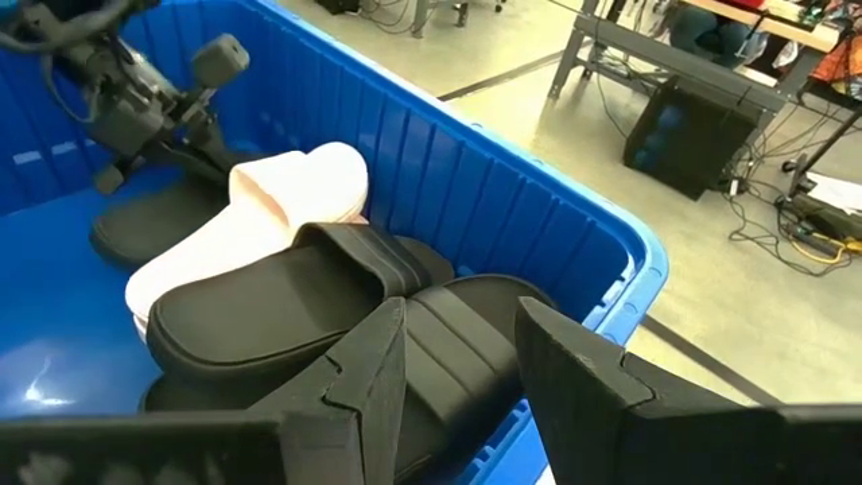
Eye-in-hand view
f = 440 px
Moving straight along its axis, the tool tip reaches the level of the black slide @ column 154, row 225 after 0.316 m.
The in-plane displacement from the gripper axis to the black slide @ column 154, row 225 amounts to 0.284 m left and 0.083 m down.
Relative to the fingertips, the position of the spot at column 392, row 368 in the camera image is lower.
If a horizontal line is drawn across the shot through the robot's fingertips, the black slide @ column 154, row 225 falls above it.
